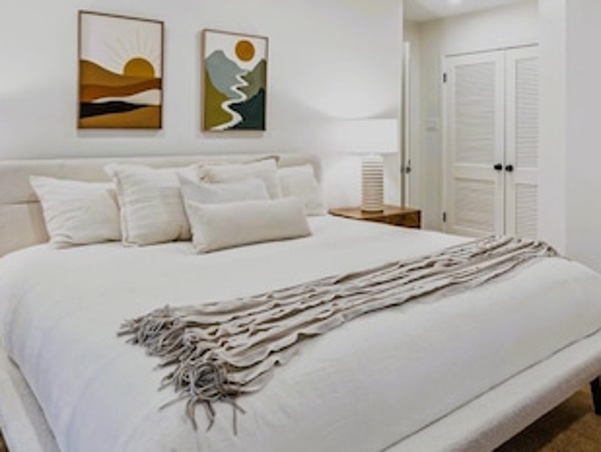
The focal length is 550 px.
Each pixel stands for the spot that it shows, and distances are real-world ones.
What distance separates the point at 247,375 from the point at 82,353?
52 centimetres

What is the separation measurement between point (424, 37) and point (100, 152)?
3.64 m

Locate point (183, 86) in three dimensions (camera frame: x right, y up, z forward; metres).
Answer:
(-0.73, 0.91, 3.60)

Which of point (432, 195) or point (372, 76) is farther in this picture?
point (432, 195)

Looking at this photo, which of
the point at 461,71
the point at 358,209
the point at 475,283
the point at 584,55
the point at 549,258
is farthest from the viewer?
the point at 461,71

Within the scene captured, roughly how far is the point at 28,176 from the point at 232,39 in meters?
1.50

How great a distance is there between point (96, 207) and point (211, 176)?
1.91 feet

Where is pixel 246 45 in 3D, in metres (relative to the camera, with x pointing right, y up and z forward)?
(-0.36, 1.25, 3.76)

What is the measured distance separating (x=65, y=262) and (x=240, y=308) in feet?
3.60

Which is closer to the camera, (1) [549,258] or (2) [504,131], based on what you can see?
(1) [549,258]

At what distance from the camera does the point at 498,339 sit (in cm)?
180

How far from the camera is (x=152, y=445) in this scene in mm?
1205

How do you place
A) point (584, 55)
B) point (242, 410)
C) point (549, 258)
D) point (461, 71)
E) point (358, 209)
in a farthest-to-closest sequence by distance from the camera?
point (461, 71), point (358, 209), point (584, 55), point (549, 258), point (242, 410)

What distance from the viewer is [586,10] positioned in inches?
119

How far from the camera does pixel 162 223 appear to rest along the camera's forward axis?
291cm

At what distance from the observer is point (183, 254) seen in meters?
2.67

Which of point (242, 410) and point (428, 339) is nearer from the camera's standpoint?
point (242, 410)

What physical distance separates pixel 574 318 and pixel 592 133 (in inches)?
60.3

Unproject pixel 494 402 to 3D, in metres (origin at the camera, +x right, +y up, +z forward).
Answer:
(0.62, -0.55, 1.74)

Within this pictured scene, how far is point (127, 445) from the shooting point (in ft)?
4.12

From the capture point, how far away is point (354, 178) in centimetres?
445

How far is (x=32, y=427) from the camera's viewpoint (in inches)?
72.4

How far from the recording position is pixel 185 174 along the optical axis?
10.1 feet
